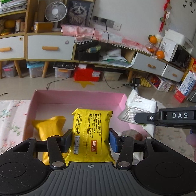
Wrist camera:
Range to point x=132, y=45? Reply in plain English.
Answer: The camera sees point x=132, y=45 at a depth of 92.1 cm.
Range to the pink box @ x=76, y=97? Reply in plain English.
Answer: The camera sees the pink box @ x=76, y=97 at a depth of 29.2 cm.
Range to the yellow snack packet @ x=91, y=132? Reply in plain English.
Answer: The camera sees the yellow snack packet @ x=91, y=132 at a depth of 12.8 cm.
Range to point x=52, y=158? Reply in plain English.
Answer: The camera sees point x=52, y=158 at a depth of 6.2 cm.
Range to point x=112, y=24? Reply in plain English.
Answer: The camera sees point x=112, y=24 at a depth of 97.8 cm.
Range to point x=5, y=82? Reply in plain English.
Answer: The camera sees point x=5, y=82 at a depth of 74.4 cm.
